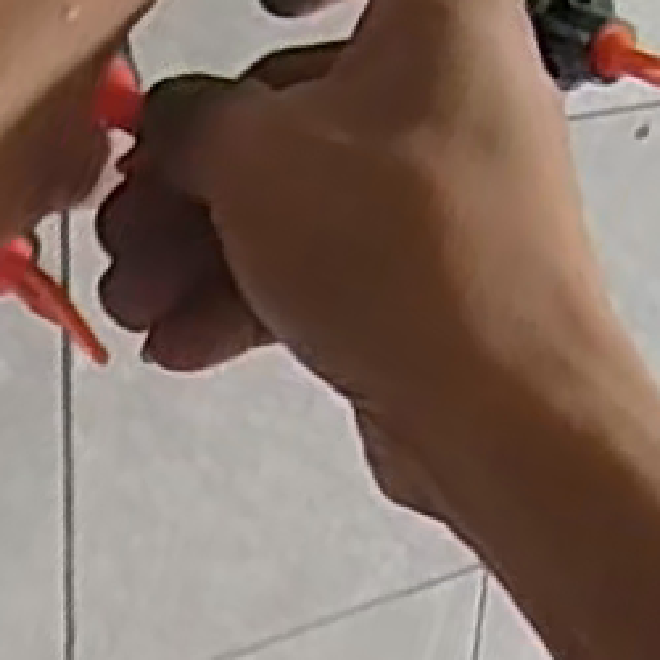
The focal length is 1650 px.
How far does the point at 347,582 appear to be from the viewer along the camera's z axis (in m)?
0.497

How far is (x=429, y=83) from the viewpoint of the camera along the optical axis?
0.909 ft

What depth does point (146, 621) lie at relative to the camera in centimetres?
45.8

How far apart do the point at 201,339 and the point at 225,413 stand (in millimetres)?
122

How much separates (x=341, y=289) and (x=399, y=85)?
0.037 metres

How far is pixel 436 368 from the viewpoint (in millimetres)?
262

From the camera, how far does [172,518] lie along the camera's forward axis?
0.447 metres

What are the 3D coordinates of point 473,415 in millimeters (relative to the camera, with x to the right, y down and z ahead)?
(23, 14, 261)

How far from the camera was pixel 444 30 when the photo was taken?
0.931ft

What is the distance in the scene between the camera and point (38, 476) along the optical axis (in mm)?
417

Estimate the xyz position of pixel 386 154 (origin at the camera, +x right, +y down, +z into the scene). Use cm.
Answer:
(0.9, -2.8, 26.8)

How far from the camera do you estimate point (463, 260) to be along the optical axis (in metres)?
0.262

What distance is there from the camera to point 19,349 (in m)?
0.398

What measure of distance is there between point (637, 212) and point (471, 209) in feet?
0.844

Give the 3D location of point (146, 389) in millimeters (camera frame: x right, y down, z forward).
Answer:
(-46, 15, 425)
